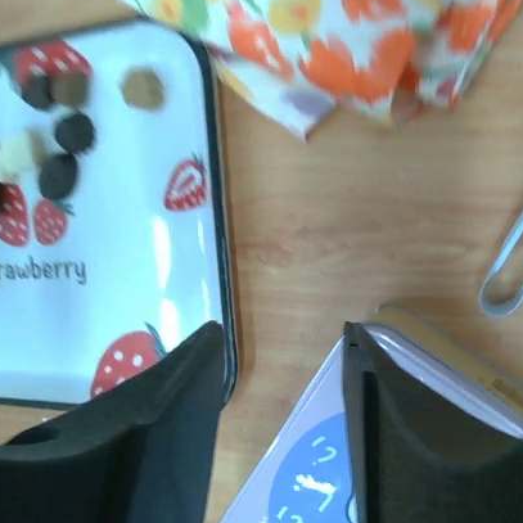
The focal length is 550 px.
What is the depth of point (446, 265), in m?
0.320
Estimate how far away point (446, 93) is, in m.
0.283
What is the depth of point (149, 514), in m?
0.083
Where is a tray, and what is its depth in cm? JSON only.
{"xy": [103, 266], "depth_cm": 39.9}
